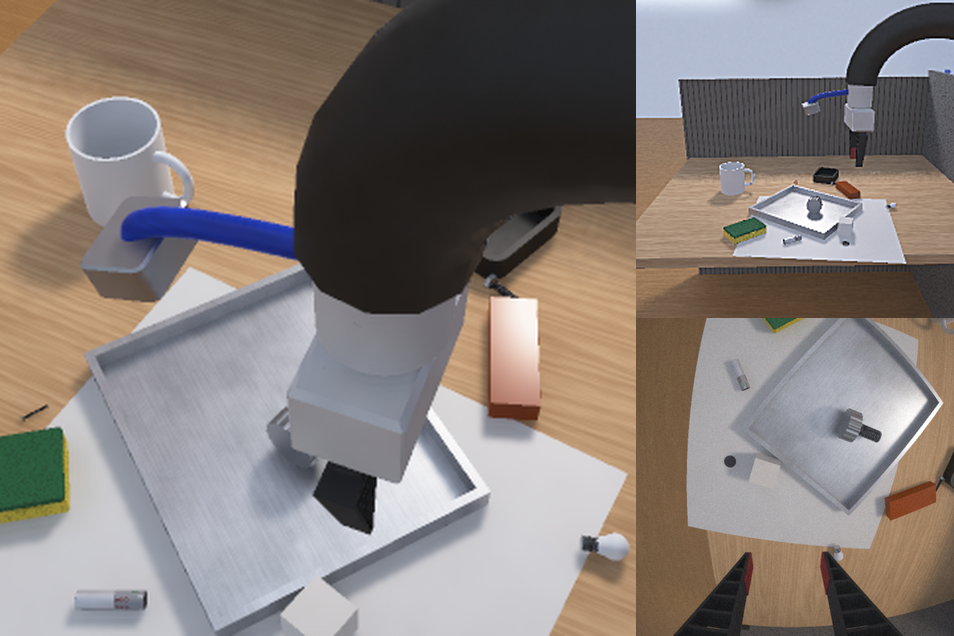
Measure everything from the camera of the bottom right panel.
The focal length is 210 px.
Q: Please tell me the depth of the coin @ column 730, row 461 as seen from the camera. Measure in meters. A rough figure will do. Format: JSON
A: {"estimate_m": 0.33}
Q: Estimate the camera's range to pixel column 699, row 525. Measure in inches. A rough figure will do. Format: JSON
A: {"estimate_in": 14}
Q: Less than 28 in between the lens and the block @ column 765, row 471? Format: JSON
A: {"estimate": true}
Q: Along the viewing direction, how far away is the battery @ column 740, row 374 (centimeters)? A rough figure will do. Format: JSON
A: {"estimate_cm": 28}
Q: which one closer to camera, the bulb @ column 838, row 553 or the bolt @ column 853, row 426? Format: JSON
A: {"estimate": "bolt"}
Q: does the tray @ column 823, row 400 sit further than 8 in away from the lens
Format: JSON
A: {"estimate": true}
